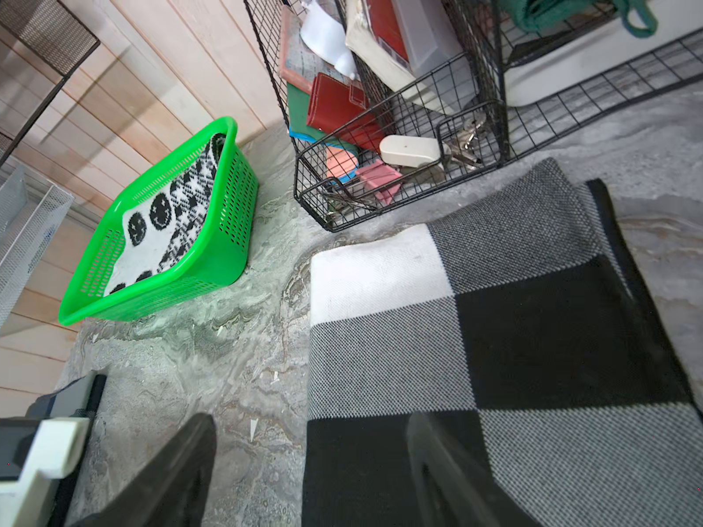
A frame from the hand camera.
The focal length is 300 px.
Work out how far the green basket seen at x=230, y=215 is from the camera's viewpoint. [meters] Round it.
0.38
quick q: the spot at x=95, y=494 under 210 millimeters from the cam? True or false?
false
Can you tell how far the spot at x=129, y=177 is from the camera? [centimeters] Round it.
67
